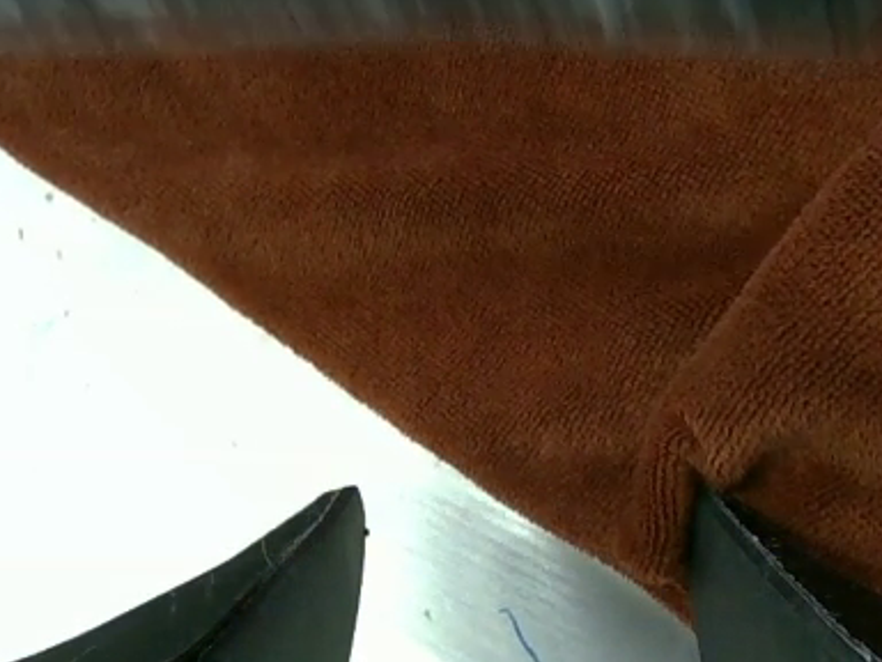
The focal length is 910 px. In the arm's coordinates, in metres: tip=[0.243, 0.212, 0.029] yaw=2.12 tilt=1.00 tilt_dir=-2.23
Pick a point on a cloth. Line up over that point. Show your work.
Cloth: at (832, 293)
Going straight down, the gripper lands at: (549, 509)
Gap right in the image: about 0.050 m
Gap up in the image: about 0.032 m
Image right, in the arm's axes = (cos(yaw), sin(yaw)) = (cos(2.12), sin(2.12)) = (-0.522, 0.853)
Image up, in the arm's axes = (-sin(yaw), cos(yaw)) = (-0.853, -0.522)
Move = gap right * image right + gap up * image up = 0.050 * (-0.522, 0.853) + 0.032 * (-0.853, -0.522) = (-0.053, 0.026) m
Target = tip + move = (0.243, 0.212) + (-0.053, 0.026) = (0.190, 0.238) m
Length of the move = sqrt((-0.053)^2 + 0.026^2) = 0.059 m
Already lined up (within 0.02 m)? 0.059 >= 0.02, so no
